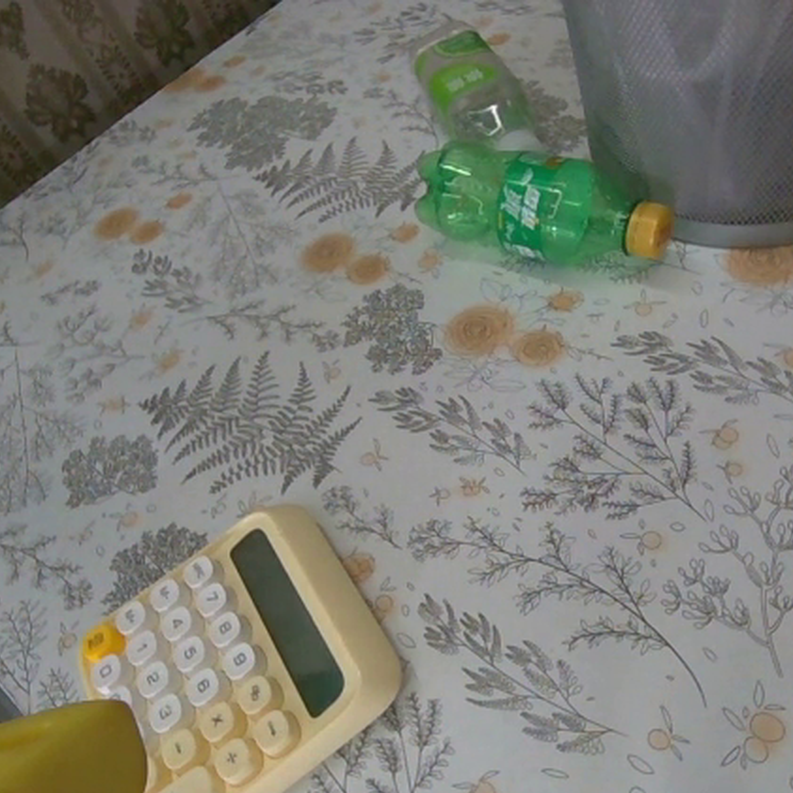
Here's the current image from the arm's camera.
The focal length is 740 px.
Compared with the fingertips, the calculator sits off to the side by 11 cm to the left.
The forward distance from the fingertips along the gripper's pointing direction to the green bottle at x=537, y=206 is 37 cm.
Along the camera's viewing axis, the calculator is 32 cm out.
